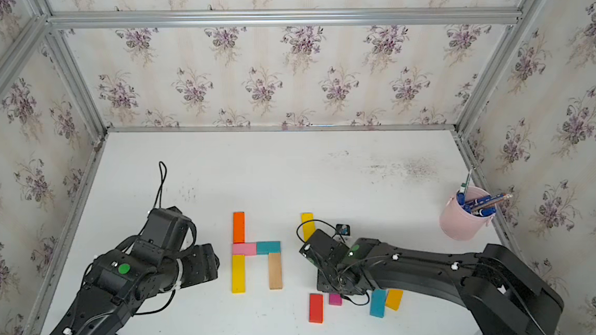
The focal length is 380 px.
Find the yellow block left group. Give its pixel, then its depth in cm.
(239, 262), 93.3 cm
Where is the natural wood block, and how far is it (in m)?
(276, 264), 0.925 m
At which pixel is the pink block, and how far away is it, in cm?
(238, 247), 96.1 cm
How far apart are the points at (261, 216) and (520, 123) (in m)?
0.736
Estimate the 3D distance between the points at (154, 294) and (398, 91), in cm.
94.5
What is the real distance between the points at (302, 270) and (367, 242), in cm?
30.0
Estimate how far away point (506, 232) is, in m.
1.052
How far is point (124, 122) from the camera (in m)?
1.249
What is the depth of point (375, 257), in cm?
62.2
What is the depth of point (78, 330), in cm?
45.6
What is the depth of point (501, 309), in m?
0.450
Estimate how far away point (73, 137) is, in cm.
112.6
